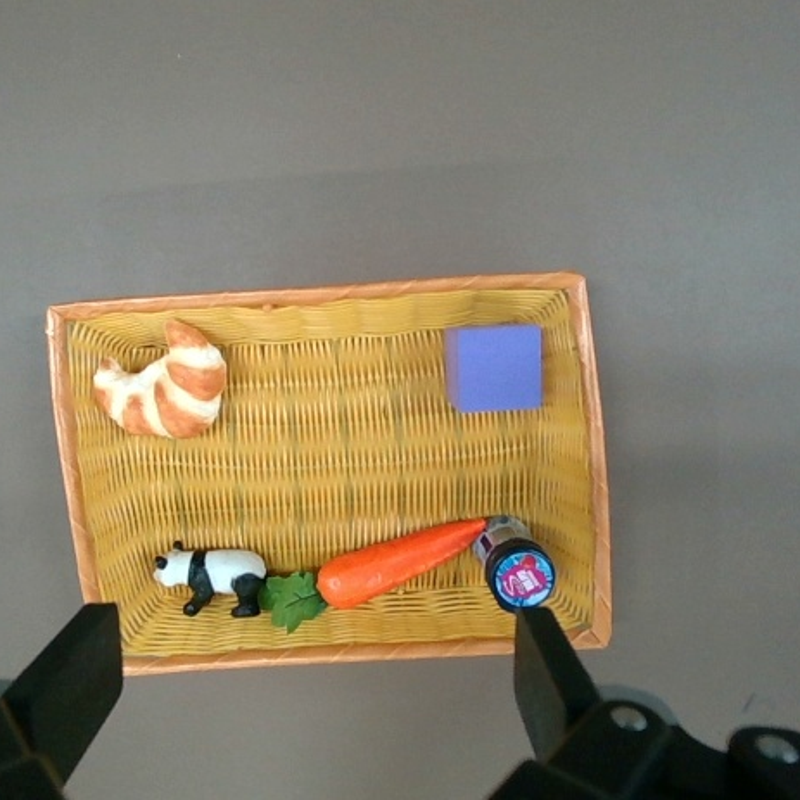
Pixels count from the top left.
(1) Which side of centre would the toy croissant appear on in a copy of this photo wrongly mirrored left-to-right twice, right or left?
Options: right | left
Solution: left
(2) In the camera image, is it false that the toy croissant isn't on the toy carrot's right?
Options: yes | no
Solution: no
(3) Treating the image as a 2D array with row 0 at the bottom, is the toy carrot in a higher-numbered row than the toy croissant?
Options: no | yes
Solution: no
